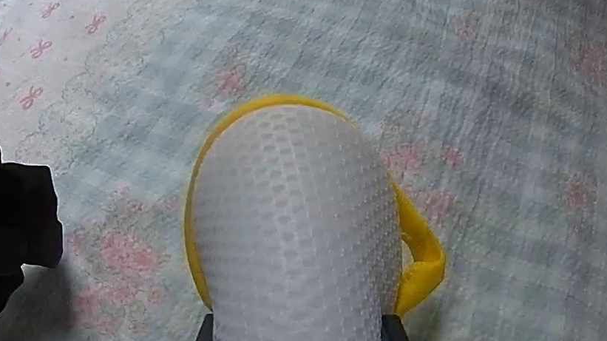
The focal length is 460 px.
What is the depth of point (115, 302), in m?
0.157
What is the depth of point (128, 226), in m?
0.173
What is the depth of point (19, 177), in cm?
12.9
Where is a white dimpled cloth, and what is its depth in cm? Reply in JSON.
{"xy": [296, 234], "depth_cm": 9.5}
